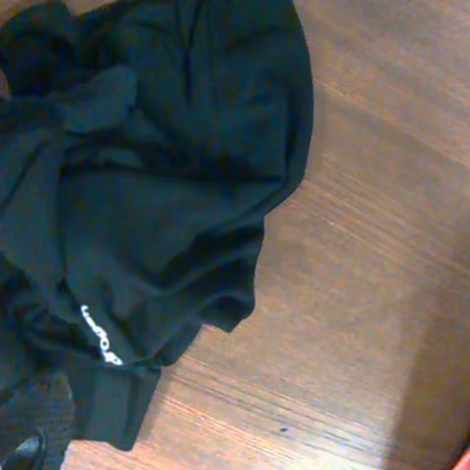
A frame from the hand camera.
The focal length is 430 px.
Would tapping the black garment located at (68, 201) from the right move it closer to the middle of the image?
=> no
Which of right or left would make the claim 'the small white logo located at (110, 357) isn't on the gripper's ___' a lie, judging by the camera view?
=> left
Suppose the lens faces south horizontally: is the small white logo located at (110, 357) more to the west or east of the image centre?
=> east
